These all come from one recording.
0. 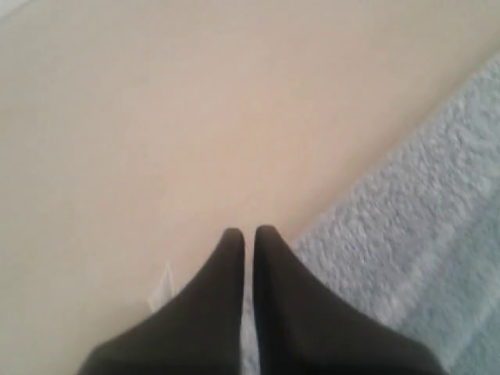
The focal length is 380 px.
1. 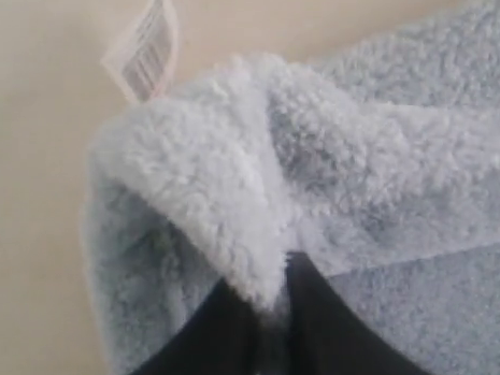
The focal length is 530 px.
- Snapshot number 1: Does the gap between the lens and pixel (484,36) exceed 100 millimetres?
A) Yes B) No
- A) Yes
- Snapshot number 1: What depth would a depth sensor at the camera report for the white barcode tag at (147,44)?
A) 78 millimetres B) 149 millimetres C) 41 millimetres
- B) 149 millimetres
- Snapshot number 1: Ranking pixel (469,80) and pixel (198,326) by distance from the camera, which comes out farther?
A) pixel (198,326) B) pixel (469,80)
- B) pixel (469,80)
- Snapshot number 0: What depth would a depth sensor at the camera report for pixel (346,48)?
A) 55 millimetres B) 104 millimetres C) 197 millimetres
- C) 197 millimetres
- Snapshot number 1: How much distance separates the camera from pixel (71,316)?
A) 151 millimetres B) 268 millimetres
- A) 151 millimetres
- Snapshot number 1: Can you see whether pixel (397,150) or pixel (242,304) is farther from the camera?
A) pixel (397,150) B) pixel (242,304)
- A) pixel (397,150)
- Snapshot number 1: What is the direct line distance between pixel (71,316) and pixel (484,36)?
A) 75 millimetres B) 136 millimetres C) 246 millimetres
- B) 136 millimetres
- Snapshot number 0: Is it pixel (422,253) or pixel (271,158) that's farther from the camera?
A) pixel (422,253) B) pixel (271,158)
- B) pixel (271,158)
